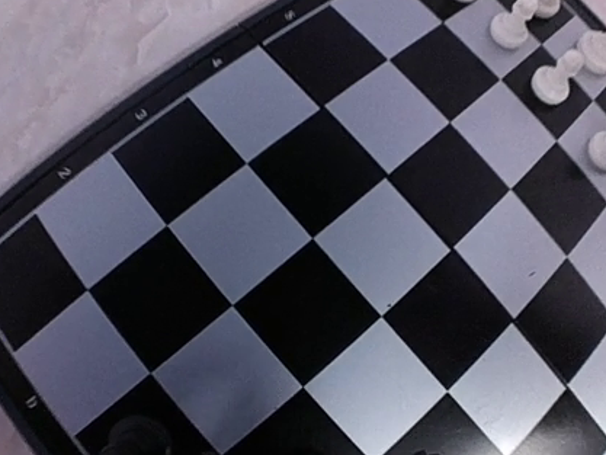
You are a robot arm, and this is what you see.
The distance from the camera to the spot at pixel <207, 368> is 14.3 cm.
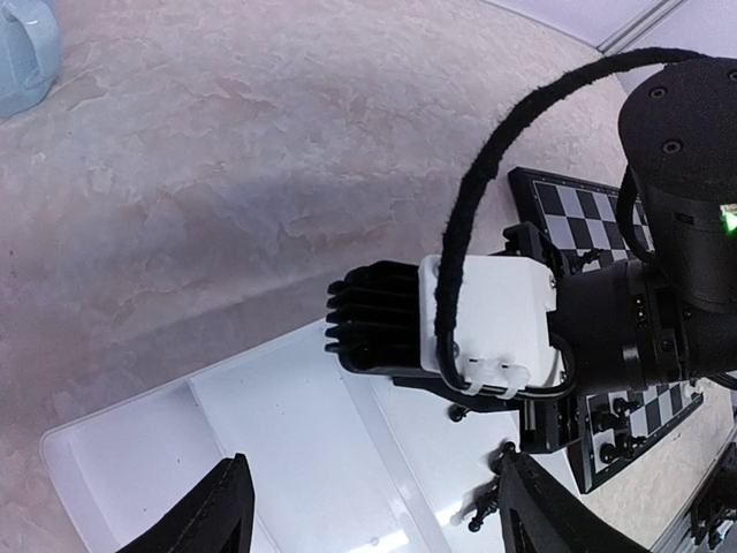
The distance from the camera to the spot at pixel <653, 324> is 12.6 cm.
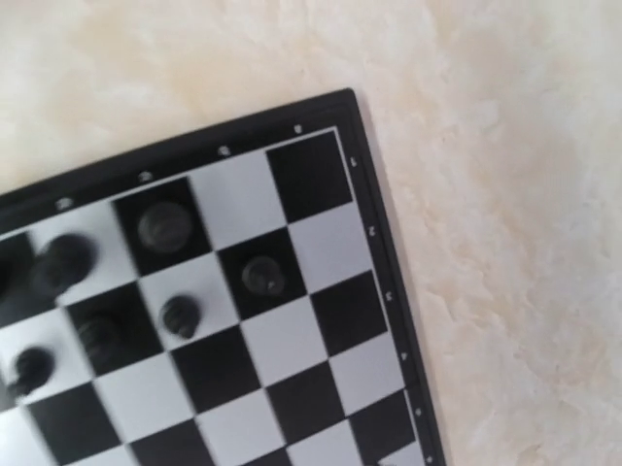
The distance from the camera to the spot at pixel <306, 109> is 19.9 cm.
